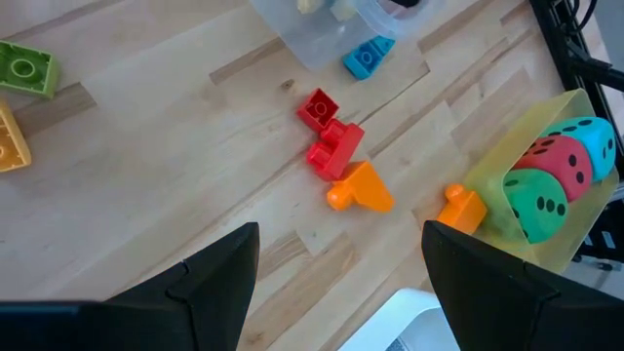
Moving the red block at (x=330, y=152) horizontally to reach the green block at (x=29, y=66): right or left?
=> Left
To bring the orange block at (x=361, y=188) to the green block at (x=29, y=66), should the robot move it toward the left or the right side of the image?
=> Left
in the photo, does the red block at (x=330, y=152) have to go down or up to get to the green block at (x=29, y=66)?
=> Up
